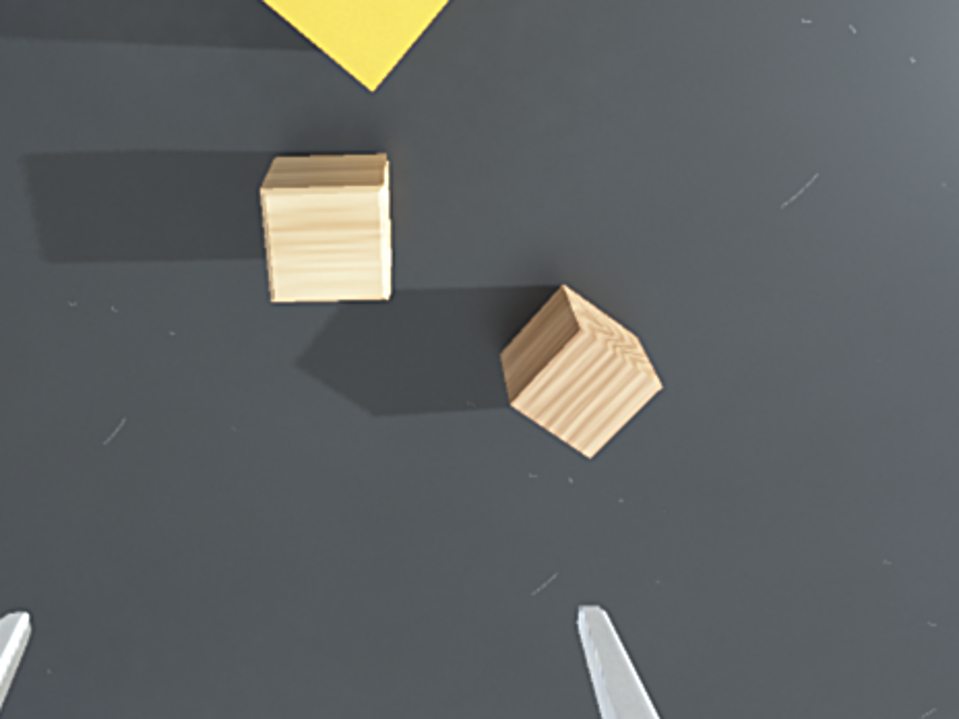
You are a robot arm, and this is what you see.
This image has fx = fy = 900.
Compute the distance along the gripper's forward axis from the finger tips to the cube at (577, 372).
10.9 cm

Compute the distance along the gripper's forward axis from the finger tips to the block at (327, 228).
11.0 cm

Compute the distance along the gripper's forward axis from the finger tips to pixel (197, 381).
14.2 cm

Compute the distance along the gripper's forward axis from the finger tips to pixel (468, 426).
13.8 cm

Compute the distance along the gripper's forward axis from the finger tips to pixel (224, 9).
14.3 cm

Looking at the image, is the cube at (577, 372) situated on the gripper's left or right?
right

